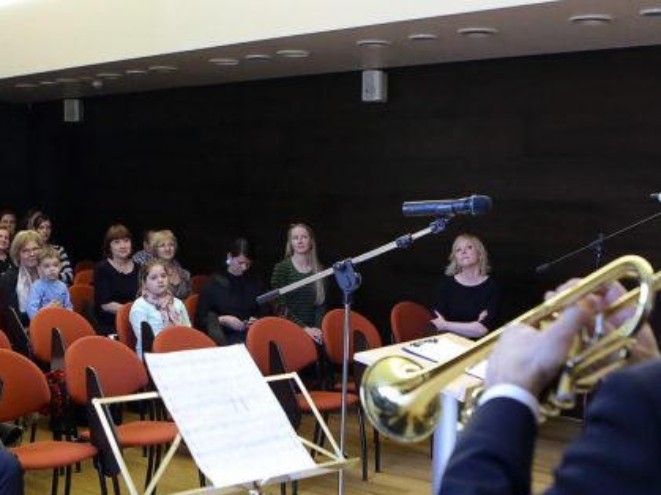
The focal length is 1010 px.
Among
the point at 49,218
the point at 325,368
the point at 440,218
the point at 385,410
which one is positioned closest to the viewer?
the point at 385,410

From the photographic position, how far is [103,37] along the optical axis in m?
7.81

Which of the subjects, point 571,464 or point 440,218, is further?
point 440,218

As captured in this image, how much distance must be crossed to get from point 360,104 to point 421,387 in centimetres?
743

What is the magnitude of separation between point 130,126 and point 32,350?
516 cm

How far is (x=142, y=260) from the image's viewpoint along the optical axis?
7.97 meters

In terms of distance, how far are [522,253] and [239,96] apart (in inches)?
134

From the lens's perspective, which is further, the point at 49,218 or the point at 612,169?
the point at 49,218

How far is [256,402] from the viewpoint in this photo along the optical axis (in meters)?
2.82

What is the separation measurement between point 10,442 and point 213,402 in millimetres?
2500

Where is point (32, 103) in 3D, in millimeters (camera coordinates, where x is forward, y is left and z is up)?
(11517, 3396, 1636)

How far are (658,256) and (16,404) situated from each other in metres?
4.44

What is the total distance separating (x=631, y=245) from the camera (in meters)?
7.15

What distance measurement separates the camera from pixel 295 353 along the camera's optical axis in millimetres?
5963

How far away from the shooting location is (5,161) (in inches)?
449

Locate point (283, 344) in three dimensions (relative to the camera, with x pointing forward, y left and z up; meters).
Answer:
(5.93, 0.28, -0.57)

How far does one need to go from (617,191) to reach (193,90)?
15.1 feet

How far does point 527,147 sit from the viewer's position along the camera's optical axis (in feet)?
25.3

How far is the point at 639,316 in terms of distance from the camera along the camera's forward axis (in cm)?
120

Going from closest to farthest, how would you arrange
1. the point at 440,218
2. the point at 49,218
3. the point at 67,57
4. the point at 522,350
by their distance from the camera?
the point at 522,350
the point at 440,218
the point at 67,57
the point at 49,218

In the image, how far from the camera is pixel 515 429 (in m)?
1.03

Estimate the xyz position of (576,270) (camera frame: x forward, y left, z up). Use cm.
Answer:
(767, -183, -18)

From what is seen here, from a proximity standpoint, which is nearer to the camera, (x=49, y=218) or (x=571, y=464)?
(x=571, y=464)
